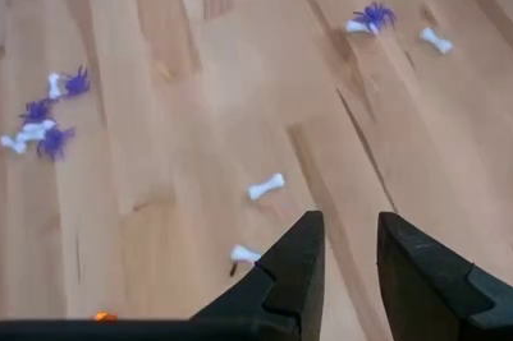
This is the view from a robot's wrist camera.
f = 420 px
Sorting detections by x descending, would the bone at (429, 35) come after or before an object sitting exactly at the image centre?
before

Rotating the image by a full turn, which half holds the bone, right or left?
right

